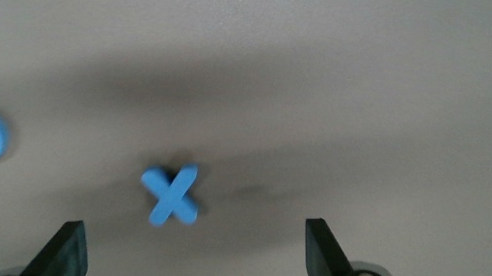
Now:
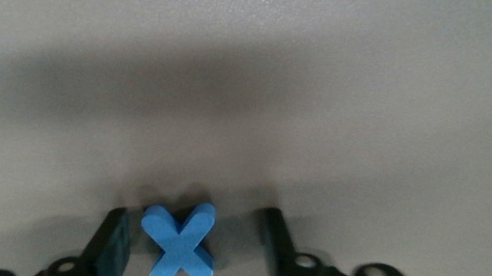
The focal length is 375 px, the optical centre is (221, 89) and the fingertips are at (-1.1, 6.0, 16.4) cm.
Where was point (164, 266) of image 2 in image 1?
[159, 212]
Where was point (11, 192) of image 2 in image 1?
[45, 159]
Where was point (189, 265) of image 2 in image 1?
[178, 211]
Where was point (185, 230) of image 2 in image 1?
[174, 184]
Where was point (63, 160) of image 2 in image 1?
[87, 135]
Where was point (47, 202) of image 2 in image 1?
[73, 167]
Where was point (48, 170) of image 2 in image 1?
[77, 143]
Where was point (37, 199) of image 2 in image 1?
[66, 164]
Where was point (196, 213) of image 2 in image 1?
[183, 171]
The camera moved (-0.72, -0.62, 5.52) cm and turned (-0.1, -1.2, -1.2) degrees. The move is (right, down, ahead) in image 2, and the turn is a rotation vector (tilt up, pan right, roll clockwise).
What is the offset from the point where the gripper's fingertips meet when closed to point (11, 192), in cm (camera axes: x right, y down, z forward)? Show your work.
In image 1: (45, 159)
Lens distortion: small
With the camera's turn undone = (45, 159) rotated by (0.1, 1.2, 1.2) degrees = (53, 154)
Shift in x = 53 − 11 = 42 px
Pixels from centre = 53 − 221 = -168 px
Depth = (focal length × move right − pixels from centre × move ahead) ÷ shift = (375 × (-0.72) − (-168) × 5.52) ÷ 42 = (-270 − (-927.36)) ÷ 42 = 657.36 ÷ 42 = 15.7 cm
Right of the camera ≈ -9.0 cm
Down from the camera ≈ 4.3 cm
From the fingertips = (right, down, depth) − fingertips = (-9.0, 4.3, 15.7) − (-1.1, 6.0, 16.4) = (-7.9, -1.7, -0.7) cm
Between the fingers? no
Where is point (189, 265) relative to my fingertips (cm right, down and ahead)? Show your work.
In image 1: (178, 211)
Lens distortion: small
With the camera's turn undone = (178, 211) rotated by (0.1, 1.2, 1.2) degrees = (183, 209)
Shift in y = 209 − 265 = -56 px
Pixels from centre = 209 − 89 = 120 px
Depth = (focal length × move down − pixels from centre × move ahead) ÷ shift = (375 × (-0.62) − 120 × 5.52) ÷ (-56) = (-232.5 − 662.4) ÷ (-56) = -894.9 ÷ (-56) = 16.0 cm
Right of the camera = (x − centre x) × depth ÷ focal length = (189 − 221) × 16.0 ÷ 375 = -1.4 cm
Down from the camera = (y − centre y) × depth ÷ focal length = (265 − 89) × 16.0 ÷ 375 = 7.5 cm
From the fingertips = (right, down, depth) − fingertips = (-1.4, 7.5, 16.0) − (-1.1, 6.0, 16.4) = (-0.3, 1.5, -0.4) cm
Between the fingers? maybe
